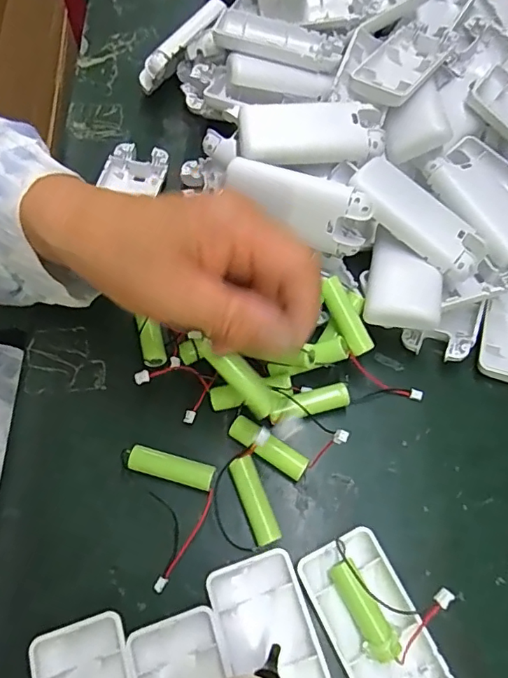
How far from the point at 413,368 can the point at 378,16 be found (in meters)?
0.28

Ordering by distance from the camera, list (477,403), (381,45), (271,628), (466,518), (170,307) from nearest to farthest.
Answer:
(170,307) < (271,628) < (466,518) < (477,403) < (381,45)

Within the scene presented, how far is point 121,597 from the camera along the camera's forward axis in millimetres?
275

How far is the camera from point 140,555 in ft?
0.94

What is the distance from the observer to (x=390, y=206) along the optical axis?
318 mm

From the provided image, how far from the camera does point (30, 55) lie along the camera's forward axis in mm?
718

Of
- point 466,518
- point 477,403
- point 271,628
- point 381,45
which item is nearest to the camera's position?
point 271,628

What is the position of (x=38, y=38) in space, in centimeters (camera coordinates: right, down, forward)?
(-29.4, -41.0, 70.1)

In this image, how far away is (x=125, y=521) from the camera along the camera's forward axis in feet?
0.96

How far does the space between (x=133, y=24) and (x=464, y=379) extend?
0.41m

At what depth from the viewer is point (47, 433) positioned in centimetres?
31.3

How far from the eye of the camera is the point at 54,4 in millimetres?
662

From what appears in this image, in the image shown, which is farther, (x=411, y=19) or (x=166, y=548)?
(x=411, y=19)

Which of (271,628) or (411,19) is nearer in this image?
(271,628)

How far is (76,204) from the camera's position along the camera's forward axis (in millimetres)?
249

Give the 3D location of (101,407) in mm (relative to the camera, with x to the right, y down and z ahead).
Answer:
(-96, 43, 321)

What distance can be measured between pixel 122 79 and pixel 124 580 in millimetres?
389

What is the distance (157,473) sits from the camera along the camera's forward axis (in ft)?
0.96

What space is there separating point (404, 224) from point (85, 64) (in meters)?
0.32

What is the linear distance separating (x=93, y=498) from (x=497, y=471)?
23.8 cm

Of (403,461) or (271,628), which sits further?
(403,461)

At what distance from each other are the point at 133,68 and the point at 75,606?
16.33 inches

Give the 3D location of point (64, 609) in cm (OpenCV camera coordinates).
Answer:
(-10.0, 14.3, 27.1)
